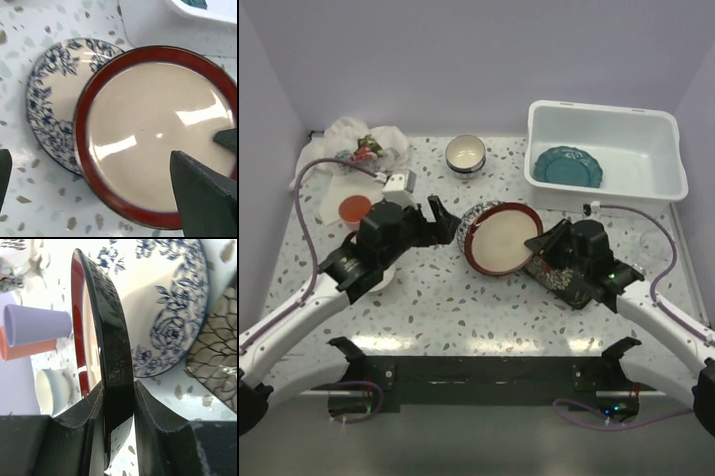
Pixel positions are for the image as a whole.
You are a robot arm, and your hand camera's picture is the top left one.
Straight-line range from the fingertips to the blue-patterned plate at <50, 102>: 9.9 in.
